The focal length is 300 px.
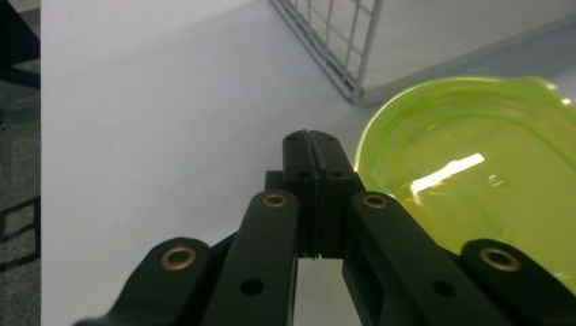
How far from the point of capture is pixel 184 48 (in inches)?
9.33

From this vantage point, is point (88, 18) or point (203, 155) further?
point (88, 18)

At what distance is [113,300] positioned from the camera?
5.65 inches

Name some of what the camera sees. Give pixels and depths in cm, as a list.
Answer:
- bowl (474,169): 16.6 cm

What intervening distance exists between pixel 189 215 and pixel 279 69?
12.5 centimetres

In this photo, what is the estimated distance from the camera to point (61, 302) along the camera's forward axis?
0.467 feet

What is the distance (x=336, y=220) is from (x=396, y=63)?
0.158 meters

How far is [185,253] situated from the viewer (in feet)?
0.209

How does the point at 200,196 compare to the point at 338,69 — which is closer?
the point at 200,196

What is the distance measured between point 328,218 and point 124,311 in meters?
0.056

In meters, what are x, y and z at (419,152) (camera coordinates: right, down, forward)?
(0.073, -0.006, 0.165)

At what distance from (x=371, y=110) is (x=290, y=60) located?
75 millimetres

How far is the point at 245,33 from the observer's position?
24.5 cm

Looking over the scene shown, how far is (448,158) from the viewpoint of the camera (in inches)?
6.53

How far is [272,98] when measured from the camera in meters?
0.208

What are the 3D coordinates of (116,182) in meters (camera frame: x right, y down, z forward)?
(-0.103, 0.012, 0.176)

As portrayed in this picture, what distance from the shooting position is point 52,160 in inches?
7.28

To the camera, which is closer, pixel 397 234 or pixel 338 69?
pixel 397 234
